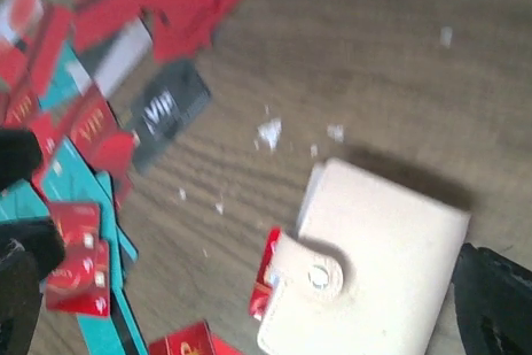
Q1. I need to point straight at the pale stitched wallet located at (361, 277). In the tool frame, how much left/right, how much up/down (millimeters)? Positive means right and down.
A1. 56, 88

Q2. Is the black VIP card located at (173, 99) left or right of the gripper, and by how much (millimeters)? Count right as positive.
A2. -51

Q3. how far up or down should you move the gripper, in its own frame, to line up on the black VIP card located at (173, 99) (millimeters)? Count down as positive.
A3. 56

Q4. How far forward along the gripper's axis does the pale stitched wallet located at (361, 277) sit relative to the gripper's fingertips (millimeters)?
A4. 87

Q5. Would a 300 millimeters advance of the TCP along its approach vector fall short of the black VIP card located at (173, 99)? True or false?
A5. False.

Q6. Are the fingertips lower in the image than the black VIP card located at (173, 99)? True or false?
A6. True.

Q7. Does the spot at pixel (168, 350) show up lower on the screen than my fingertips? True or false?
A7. True.

